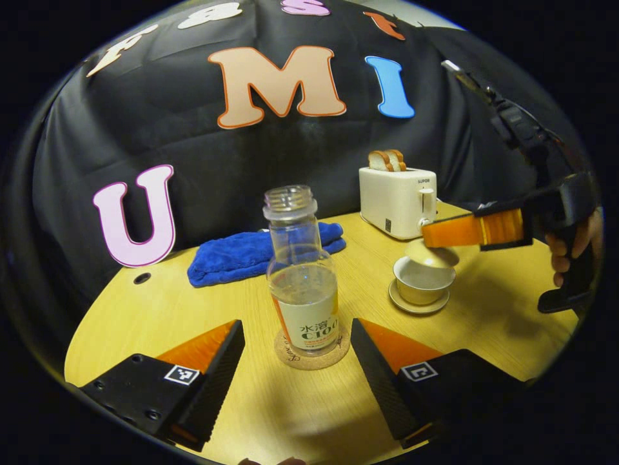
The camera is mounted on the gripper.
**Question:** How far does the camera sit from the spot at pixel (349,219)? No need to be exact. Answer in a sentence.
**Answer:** The spot at pixel (349,219) appears at a camera distance of 596 millimeters.

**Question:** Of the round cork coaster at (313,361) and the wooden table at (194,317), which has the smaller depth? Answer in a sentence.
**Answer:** Of the round cork coaster at (313,361) and the wooden table at (194,317), the lower depth value goes to the round cork coaster.

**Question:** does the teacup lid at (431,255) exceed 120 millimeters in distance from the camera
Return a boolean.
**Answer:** True

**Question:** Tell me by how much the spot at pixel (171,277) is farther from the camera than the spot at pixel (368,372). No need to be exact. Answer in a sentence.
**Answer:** The additional distance from the camera to the spot at pixel (171,277), beyond the spot at pixel (368,372), is 275 millimeters.

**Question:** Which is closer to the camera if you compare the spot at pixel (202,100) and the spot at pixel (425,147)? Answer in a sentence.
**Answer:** From the camera's viewpoint, the closer of the spot at pixel (202,100) and the spot at pixel (425,147) is the spot at pixel (202,100).

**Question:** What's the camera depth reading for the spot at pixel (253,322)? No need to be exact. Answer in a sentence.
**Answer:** The photo places the spot at pixel (253,322) at a depth of 245 millimeters.

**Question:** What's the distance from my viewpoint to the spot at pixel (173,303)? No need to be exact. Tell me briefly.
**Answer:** The spot at pixel (173,303) sits 280 millimeters from the camera.

